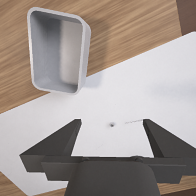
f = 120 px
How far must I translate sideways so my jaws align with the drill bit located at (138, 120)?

right: 3 in

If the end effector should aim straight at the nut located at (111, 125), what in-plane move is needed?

right: 0 in, down: 5 in

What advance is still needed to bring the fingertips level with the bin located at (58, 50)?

about 6 in

